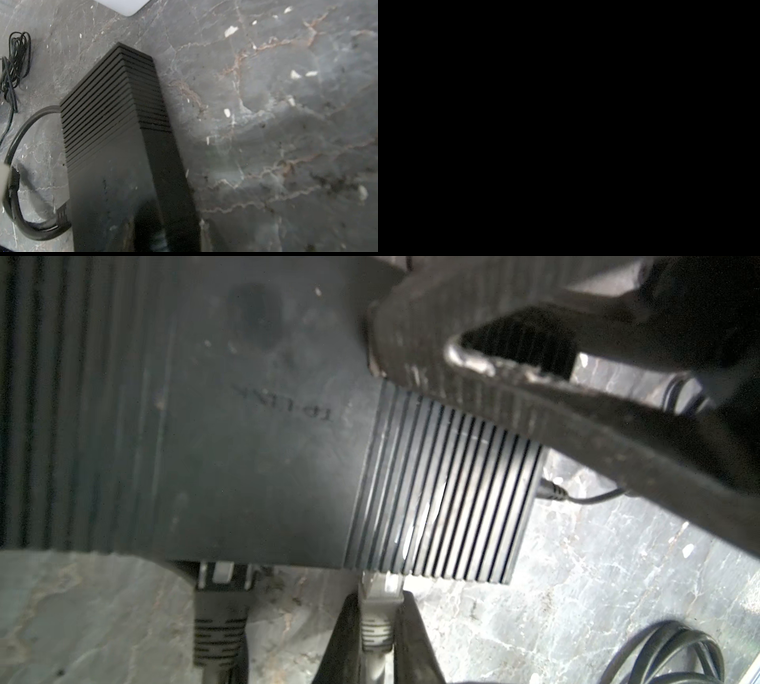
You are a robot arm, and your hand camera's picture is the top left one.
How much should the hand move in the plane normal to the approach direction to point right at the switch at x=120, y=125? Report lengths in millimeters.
21 millimetres to the left and 29 millimetres up, then it's aligned.
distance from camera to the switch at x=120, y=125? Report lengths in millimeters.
107 millimetres.
